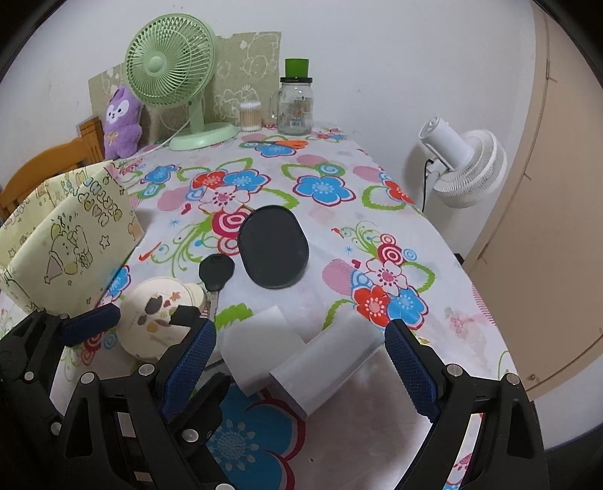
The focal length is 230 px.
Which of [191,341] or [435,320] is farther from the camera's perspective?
[435,320]

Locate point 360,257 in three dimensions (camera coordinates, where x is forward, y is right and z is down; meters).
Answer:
(0.209, 0.056, -0.001)

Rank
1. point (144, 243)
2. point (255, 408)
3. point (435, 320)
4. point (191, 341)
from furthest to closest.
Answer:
point (144, 243), point (435, 320), point (255, 408), point (191, 341)

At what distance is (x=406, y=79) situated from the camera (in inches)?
19.18

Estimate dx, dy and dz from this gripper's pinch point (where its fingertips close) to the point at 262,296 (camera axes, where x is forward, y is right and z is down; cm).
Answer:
(4.7, -2.9, -0.7)

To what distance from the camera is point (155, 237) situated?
0.221 metres

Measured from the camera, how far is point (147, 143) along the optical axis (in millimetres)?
513

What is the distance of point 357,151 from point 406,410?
1.438ft

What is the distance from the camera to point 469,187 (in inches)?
18.51

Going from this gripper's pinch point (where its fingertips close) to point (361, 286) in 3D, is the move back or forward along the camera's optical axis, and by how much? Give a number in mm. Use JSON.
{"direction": "forward", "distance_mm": 56}

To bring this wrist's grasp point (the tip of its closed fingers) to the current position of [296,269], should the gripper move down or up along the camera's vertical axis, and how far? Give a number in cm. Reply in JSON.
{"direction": "up", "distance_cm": 2.8}

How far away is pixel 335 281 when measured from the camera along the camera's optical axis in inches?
7.42

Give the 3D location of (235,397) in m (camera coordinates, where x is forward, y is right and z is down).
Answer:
(0.121, -0.039, 0.085)

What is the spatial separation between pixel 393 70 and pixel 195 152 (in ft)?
1.946

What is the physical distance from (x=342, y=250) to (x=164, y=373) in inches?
7.06

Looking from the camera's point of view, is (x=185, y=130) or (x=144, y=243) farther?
(x=185, y=130)

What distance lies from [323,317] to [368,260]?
7.4cm

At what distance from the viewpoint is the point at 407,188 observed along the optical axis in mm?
784

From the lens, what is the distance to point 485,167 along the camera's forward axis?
1.388 ft

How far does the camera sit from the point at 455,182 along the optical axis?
0.519 meters

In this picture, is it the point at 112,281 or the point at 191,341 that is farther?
the point at 112,281

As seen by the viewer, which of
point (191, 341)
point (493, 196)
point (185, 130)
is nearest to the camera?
point (191, 341)

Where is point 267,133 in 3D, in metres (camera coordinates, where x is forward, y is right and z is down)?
(0.487, -0.075, -0.292)

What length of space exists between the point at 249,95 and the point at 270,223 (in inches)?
20.67

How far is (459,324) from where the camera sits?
157 millimetres

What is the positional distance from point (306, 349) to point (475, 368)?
144mm

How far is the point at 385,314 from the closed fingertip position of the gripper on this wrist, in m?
0.075
